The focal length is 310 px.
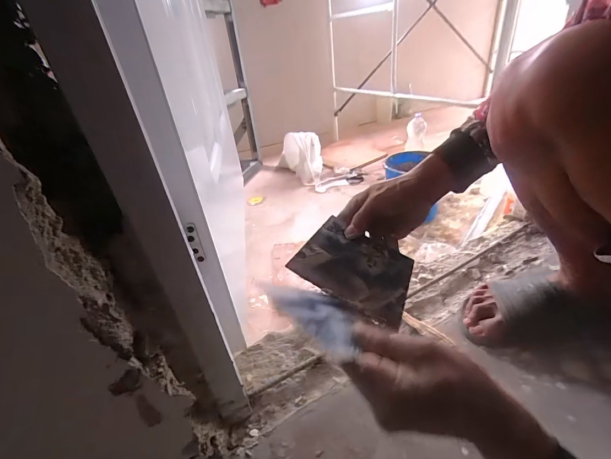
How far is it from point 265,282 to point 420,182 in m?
0.82

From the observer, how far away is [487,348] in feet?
1.67

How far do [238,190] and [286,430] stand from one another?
56.64 inches

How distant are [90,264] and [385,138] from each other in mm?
2247

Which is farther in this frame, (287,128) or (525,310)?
(287,128)

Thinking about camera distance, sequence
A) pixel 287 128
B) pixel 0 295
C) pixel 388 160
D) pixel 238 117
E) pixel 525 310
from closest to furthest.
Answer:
pixel 0 295, pixel 525 310, pixel 388 160, pixel 238 117, pixel 287 128

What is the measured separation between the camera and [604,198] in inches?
11.28

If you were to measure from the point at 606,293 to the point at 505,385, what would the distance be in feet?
0.70

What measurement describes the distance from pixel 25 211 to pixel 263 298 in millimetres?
895

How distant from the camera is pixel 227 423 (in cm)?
43.9

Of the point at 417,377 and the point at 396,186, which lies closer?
the point at 417,377

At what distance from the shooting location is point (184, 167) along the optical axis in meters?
0.37

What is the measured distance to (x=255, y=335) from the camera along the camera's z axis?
3.096 ft

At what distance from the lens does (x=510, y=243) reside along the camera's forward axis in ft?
2.38

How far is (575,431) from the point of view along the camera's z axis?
15.55 inches

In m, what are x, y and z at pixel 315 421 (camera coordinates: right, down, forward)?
(0.014, 0.273, 0.442)

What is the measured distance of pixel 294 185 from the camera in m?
1.80

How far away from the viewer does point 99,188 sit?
522mm

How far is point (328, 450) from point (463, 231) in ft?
3.50

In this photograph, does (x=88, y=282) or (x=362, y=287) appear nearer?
(x=88, y=282)

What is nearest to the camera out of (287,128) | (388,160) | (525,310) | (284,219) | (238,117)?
(525,310)

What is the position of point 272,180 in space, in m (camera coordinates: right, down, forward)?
(-0.198, -0.294, 1.859)

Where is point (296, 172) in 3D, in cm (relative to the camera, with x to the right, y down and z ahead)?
(-5.6, -34.4, 187.5)
